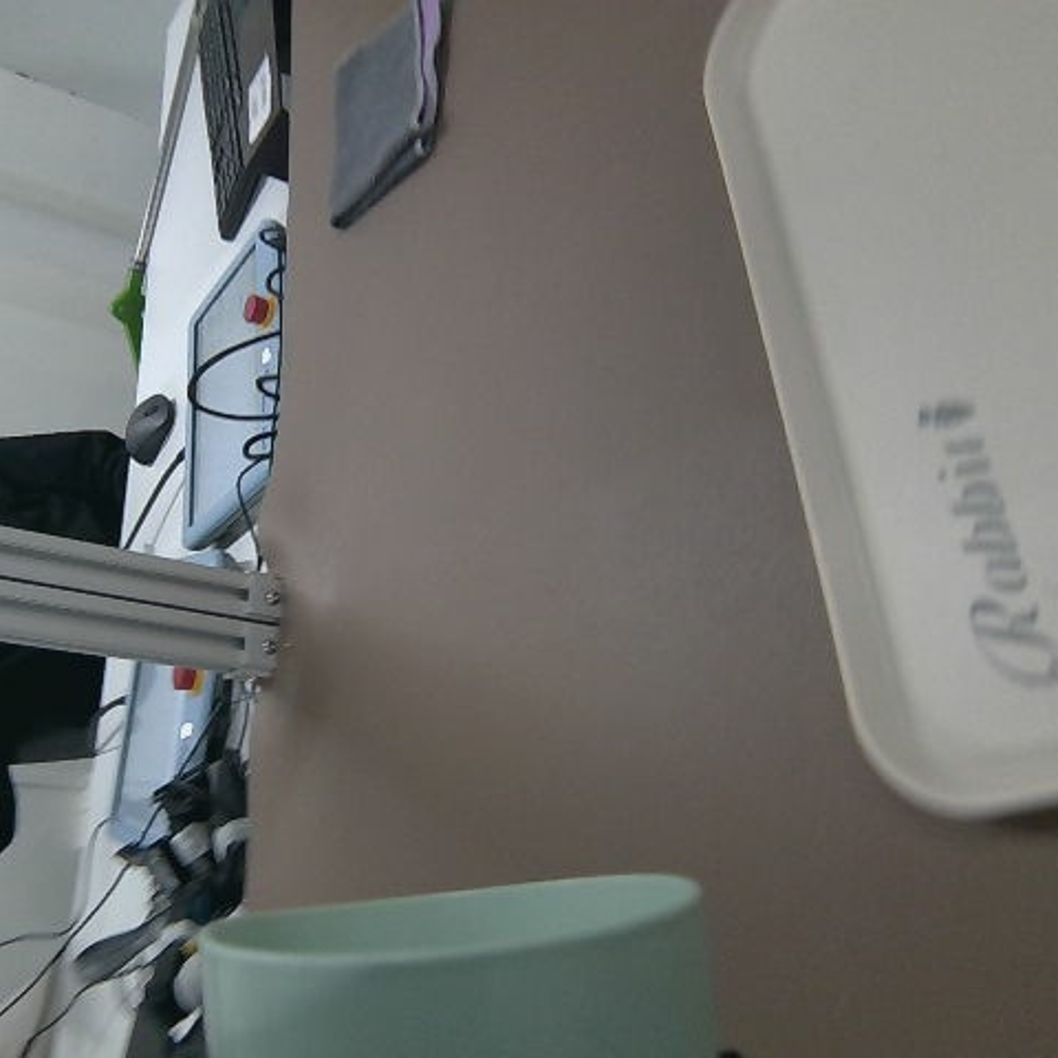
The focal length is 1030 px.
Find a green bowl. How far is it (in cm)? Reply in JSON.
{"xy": [574, 964], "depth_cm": 12.4}
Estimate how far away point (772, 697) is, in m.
0.345
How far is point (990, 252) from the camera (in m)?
0.305
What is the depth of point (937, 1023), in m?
0.279
